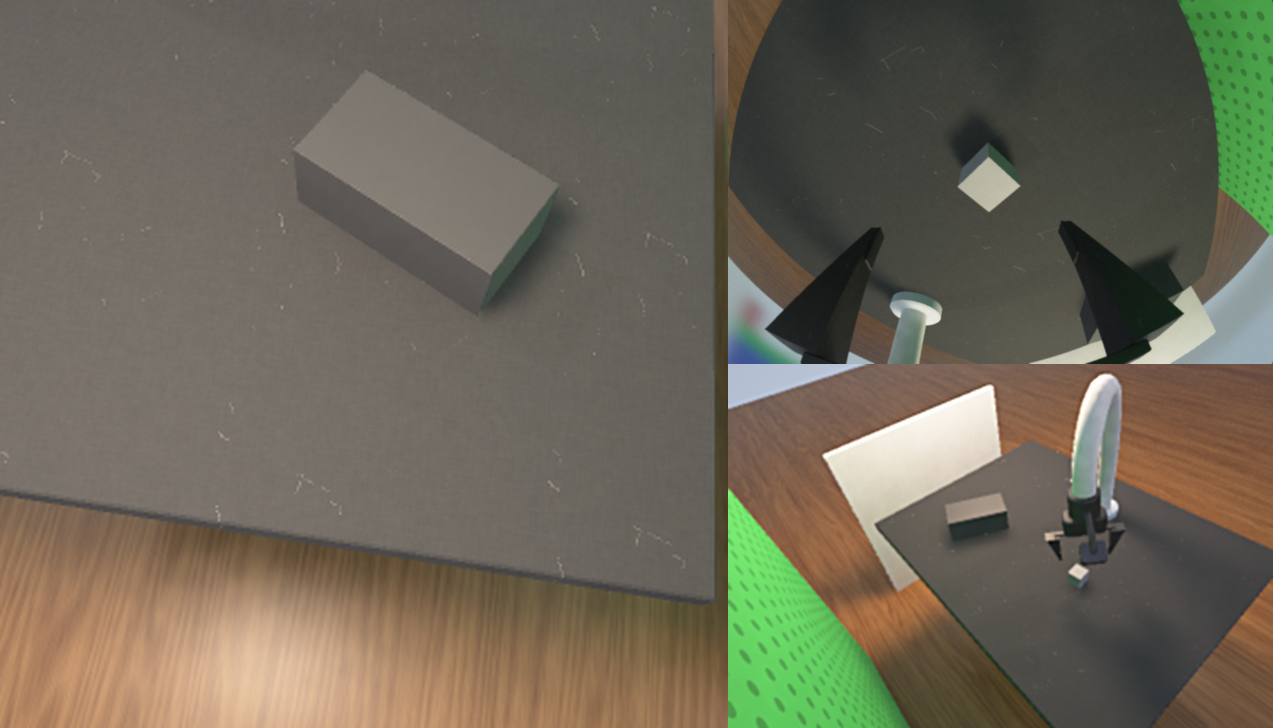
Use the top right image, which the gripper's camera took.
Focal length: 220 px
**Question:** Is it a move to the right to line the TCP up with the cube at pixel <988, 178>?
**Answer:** Yes

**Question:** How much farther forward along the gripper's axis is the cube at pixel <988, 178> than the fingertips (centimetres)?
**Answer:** 5.6

